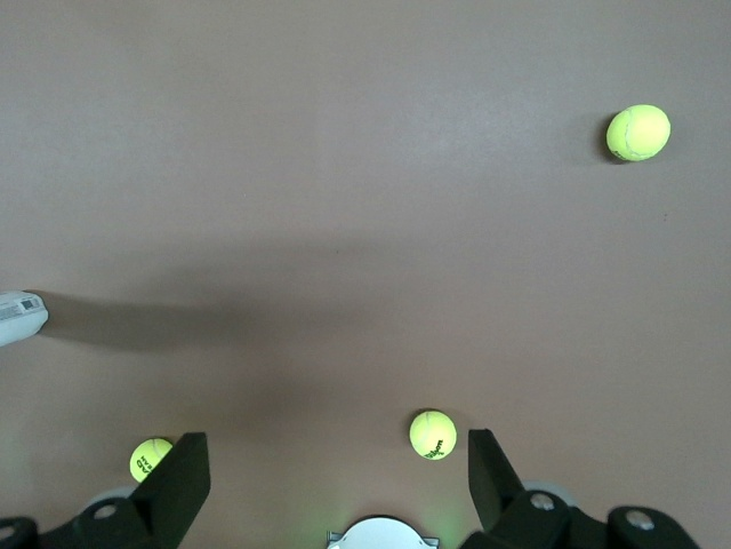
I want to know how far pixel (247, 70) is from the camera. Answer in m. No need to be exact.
0.59 m.
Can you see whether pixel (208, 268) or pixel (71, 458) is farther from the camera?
Pixel (71, 458).
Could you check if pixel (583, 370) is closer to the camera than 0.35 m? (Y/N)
N.
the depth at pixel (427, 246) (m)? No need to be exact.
0.63 m.
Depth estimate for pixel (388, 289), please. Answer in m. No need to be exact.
0.65 m.
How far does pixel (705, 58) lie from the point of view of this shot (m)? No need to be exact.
0.54 m.
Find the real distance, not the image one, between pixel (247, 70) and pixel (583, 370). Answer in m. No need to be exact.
0.64 m.
